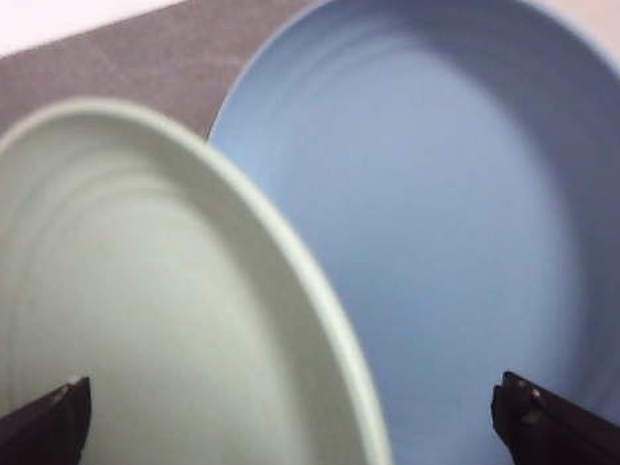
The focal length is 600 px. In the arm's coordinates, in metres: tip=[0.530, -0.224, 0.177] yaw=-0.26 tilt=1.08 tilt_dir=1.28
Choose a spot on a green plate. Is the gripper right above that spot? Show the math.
Green plate: at (147, 367)
Going straight down, the gripper lands at: (292, 443)
Error right in the picture ≈ -0.043 m
Error up in the picture ≈ 0.035 m
Picture right, in the arm's axes = (cos(yaw), sin(yaw)) = (cos(-0.26), sin(-0.26)) = (0.966, -0.257)
Picture up, in the arm's axes = (-sin(yaw), cos(yaw)) = (0.257, 0.966)
Move = error right · picture right + error up · picture up = -0.043 · (0.966, -0.257) + 0.035 · (0.257, 0.966) = (-0.033, 0.045) m
New position = tip + move = (0.530, -0.224) + (-0.033, 0.045) = (0.497, -0.179) m
Length of the move = √((-0.033)² + 0.045²) = 0.056 m
Lined up (within 0.02 m)? 0.056 ≥ 0.02, so no
